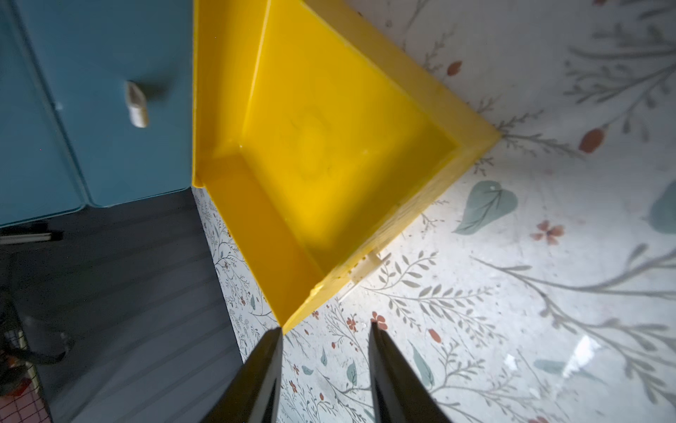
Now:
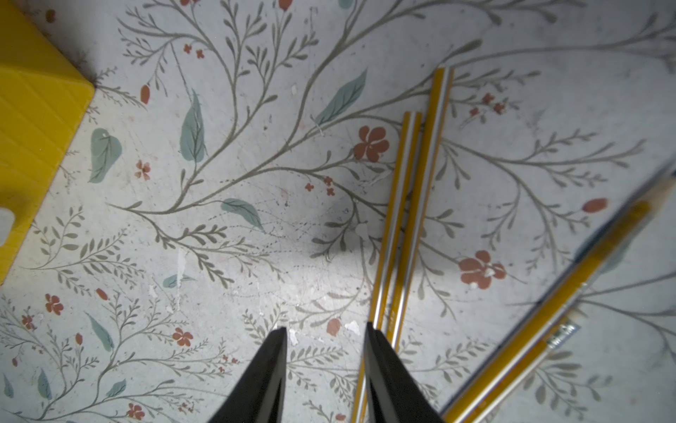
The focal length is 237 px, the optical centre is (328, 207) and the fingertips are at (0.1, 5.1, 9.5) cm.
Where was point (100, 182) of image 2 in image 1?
[470, 234]
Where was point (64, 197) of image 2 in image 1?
[416, 241]
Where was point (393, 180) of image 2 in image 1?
out of view
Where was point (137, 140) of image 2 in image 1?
[550, 197]
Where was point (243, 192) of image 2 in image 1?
out of view
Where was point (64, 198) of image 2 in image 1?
[416, 242]
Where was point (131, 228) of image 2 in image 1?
[500, 290]
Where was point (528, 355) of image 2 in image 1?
out of view
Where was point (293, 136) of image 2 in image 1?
out of view
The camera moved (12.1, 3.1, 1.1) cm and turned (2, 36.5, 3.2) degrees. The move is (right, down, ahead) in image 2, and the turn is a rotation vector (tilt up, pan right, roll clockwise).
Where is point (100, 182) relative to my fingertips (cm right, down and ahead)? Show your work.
Match in image 1: (470, 234)
Lens distortion: small
With the camera's turn undone = (470, 234) rotated by (-2, -36.5, -3.2) degrees = (306, 235)
Disparity in x = 306 - 100 = 206 px
Pixels from centre = 306 - 328 = -22 px
Depth = (focal length · move right - pixels from centre · move ahead) / disparity = (237 · 12.1 - (-22) · 1.1) / 206 = (2867.7 - (-24.2)) / 206 = 2891.9 / 206 = 14.0 cm
Right of the camera = (x - centre x) · depth / focal length = (100 - 328) · 14.0 / 237 = -13.5 cm
Down from the camera = (y - centre y) · depth / focal length = (182 - 207) · 14.0 / 237 = -1.5 cm
From the fingertips = (right, down, depth) - fingertips = (-13.5, -1.5, 14.0) - (0.1, 5.1, 9.5) = (-13.6, -6.6, 4.5) cm
Is that point where the fingertips would close? no
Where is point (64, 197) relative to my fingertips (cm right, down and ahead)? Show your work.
Match in image 1: (416, 241)
Lens distortion: small
With the camera's turn undone = (416, 241) rotated by (-2, -36.5, -3.2) degrees = (262, 248)
Disparity in x = 262 - 64 = 198 px
Pixels from centre = 262 - 328 = -66 px
Depth = (focal length · move right - pixels from centre · move ahead) / disparity = (237 · 12.1 - (-66) · 1.1) / 198 = (2867.7 - (-72.6)) / 198 = 2940.3 / 198 = 14.9 cm
Right of the camera = (x - centre x) · depth / focal length = (64 - 328) · 14.9 / 237 = -16.6 cm
Down from the camera = (y - centre y) · depth / focal length = (197 - 207) · 14.9 / 237 = -0.6 cm
From the fingertips = (right, down, depth) - fingertips = (-16.6, -0.6, 14.9) - (0.1, 5.1, 9.5) = (-16.7, -5.7, 5.4) cm
Is that point where the fingertips would close? no
